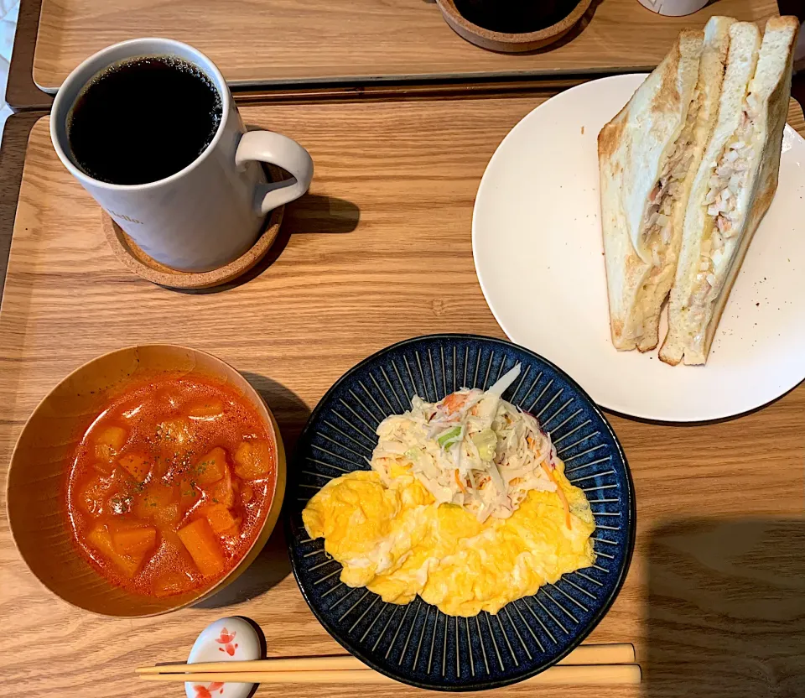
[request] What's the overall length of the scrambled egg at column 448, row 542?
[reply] Roughly 12.6cm.
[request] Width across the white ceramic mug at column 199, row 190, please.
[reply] Roughly 7.4cm.
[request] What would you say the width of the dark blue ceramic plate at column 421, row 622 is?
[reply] Roughly 15.2cm.
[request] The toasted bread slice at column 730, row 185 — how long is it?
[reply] Roughly 17.5cm.
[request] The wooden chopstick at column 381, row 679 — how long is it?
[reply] Roughly 21.6cm.
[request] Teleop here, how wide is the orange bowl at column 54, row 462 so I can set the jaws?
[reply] Roughly 11.3cm.
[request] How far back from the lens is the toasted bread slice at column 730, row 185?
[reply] Roughly 43.9cm.
